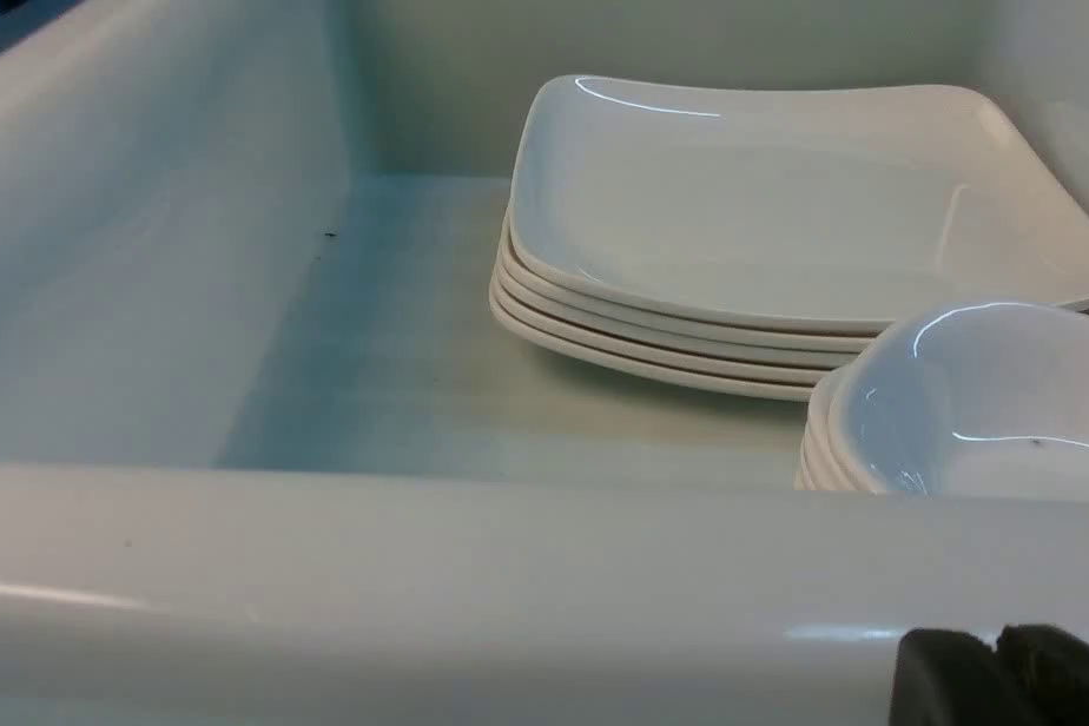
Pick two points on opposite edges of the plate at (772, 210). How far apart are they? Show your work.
Real size ≈ 23.4 cm
Edge pixels: (512, 199), (1086, 215)
Size in the image = sqrt((1086 - 512)^2 + (215 - 199)^2) = 574 px
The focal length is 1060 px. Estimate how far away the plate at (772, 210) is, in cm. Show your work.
Distance from the camera = focal length * real size / size in the image = 1060 * 23.4 / 574 = 43.2 cm
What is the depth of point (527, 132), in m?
0.482
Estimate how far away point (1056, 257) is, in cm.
42.0
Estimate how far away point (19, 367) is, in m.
0.261
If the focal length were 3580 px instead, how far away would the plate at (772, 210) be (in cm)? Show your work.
Distance from the camera = focal length * real size / size in the image = 3580 * 23.4 / 574 = 145.9 cm
